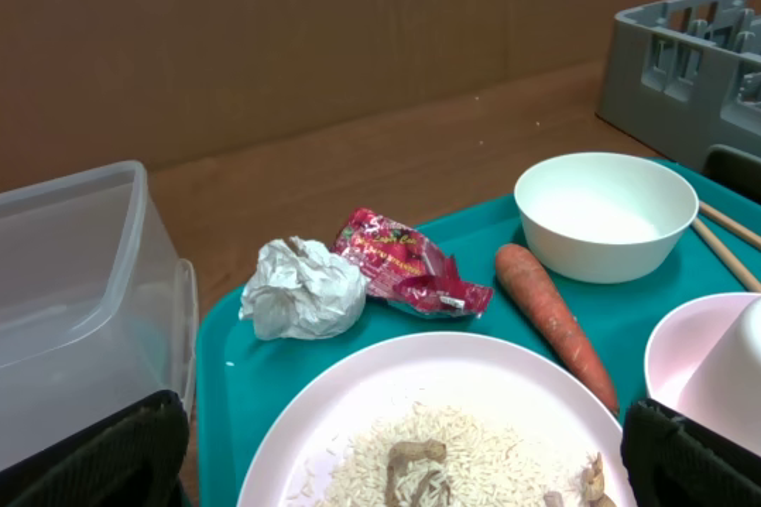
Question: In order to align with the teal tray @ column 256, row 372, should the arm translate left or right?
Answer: left

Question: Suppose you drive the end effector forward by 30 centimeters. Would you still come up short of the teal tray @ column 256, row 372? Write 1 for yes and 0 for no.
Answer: 0

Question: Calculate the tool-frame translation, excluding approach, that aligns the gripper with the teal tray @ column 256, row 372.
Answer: left 9.8 centimeters / down 12.8 centimeters

